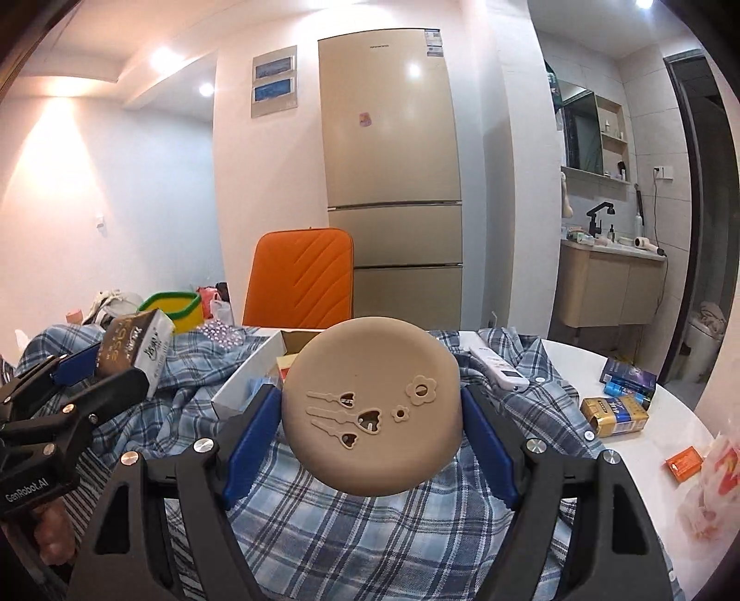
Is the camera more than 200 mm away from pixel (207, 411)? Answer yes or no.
Yes.
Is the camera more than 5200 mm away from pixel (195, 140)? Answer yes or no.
No.
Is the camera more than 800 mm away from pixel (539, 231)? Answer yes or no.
Yes.
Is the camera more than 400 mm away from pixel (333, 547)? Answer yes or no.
No.
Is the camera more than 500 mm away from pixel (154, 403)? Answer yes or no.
No.
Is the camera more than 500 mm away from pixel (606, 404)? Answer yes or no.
No.
